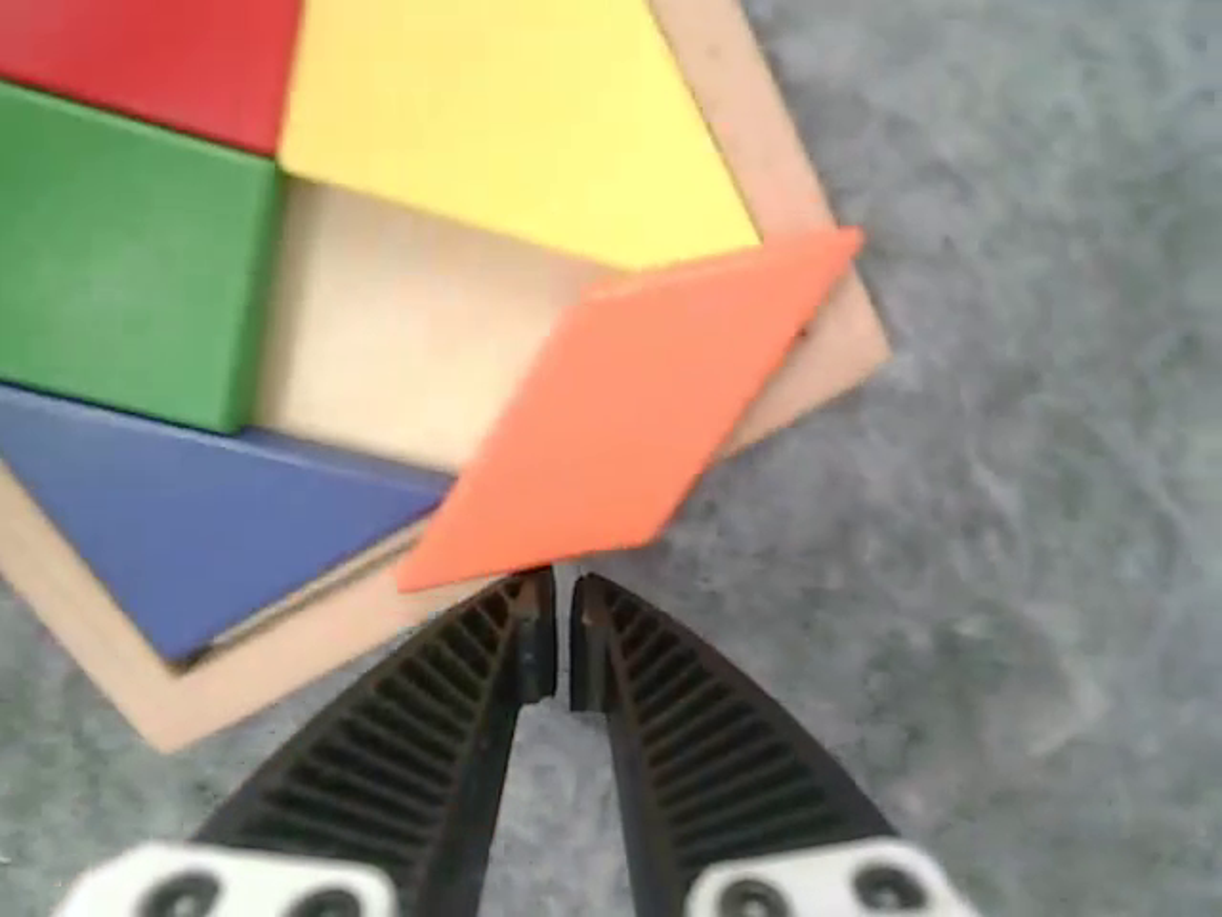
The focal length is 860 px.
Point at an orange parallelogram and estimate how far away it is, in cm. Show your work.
Position in the image: (623, 413)
Edges: (544, 348), (705, 465)
Apparent size = √((705 - 544)² + (465 - 348)²) = 199 px
Real size ≈ 2.6 cm
Depth = focal length · real size / apparent size = 860 · 2.6 / 199 = 11.2 cm
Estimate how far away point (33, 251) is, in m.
0.105
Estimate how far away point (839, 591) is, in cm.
13.8
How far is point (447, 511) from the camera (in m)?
0.111
